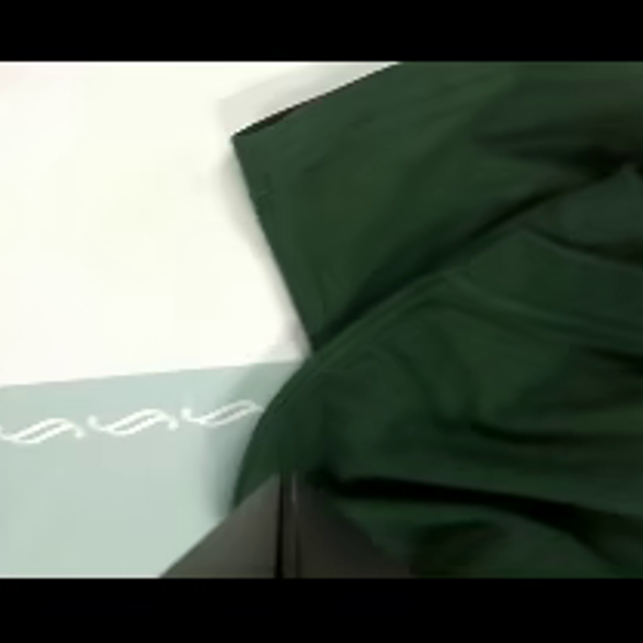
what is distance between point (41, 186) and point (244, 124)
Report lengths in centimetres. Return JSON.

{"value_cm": 7.8}

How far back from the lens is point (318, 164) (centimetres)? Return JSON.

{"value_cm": 26.5}

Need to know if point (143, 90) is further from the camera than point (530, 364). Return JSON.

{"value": false}

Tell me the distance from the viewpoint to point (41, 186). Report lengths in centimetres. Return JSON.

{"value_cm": 25.4}

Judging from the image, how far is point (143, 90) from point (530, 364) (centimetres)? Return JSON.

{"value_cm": 18.4}

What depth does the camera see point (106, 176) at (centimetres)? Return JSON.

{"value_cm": 25.8}

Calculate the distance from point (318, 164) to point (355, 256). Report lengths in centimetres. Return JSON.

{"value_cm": 3.8}

